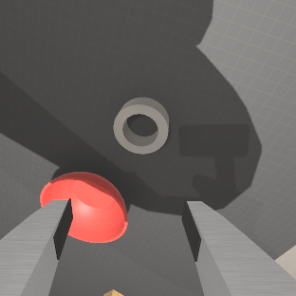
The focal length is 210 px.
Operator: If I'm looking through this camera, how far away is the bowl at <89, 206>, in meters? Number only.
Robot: 0.268
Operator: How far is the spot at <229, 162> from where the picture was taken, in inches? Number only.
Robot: 8.4
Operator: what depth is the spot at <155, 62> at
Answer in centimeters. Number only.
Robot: 17.0
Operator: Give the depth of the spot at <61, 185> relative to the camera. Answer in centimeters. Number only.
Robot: 24.0
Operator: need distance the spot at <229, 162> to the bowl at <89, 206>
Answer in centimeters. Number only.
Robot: 17.6
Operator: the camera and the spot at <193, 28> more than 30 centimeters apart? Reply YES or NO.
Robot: NO
